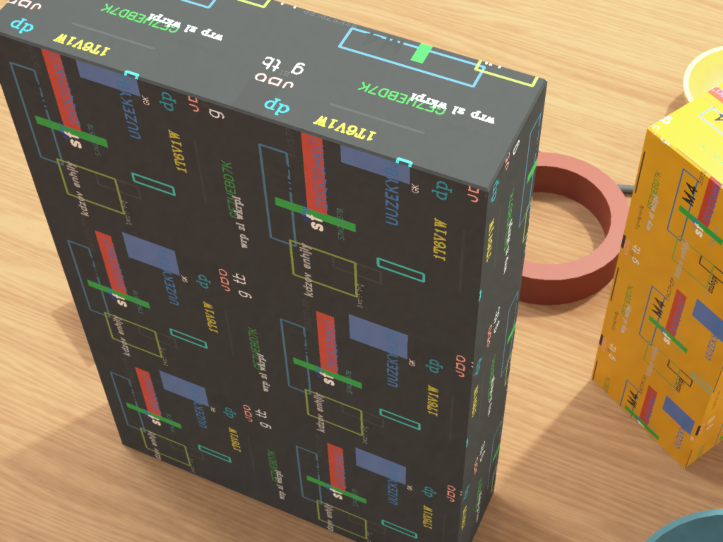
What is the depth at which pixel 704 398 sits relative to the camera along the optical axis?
608 mm

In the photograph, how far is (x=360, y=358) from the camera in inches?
19.72

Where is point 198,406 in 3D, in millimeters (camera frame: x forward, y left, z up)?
(598, 78, -64)

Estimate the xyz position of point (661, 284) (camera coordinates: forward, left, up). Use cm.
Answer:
(59.0, -14.1, -0.6)

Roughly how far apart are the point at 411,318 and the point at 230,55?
0.381 ft

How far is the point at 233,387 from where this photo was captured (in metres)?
0.568

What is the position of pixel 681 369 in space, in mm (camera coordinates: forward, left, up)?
(612, -156, -48)

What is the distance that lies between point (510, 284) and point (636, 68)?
406 mm

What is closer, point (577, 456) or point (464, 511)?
point (464, 511)

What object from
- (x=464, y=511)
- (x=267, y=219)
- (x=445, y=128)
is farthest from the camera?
(x=464, y=511)

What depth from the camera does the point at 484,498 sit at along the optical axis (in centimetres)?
62.7

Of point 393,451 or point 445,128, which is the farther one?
point 393,451

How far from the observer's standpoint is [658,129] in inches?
21.18

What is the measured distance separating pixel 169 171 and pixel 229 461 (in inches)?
8.45

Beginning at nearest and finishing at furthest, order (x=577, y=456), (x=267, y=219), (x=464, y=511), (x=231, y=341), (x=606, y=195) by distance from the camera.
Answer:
(x=267, y=219), (x=231, y=341), (x=464, y=511), (x=577, y=456), (x=606, y=195)

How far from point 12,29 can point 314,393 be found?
0.197 meters

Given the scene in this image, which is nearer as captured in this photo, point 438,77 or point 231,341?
point 438,77

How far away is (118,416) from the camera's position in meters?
0.649

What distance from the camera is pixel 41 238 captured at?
765 mm

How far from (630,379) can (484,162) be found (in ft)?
0.961

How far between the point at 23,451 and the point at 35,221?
16.3 centimetres

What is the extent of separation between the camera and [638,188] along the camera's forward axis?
1.860 ft

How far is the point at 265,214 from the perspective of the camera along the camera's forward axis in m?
0.454
